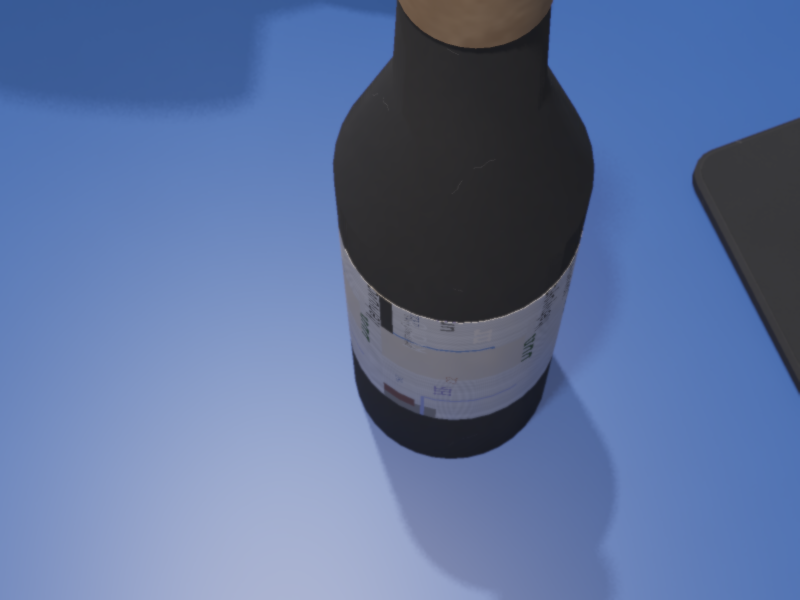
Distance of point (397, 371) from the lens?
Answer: About 41.5 centimetres from the camera.
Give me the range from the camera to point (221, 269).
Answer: Estimated at 50.0 centimetres.
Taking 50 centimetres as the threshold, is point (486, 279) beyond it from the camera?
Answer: No
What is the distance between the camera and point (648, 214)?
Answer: About 50.6 centimetres from the camera.
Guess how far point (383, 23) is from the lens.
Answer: It's roughly 53.3 centimetres from the lens.
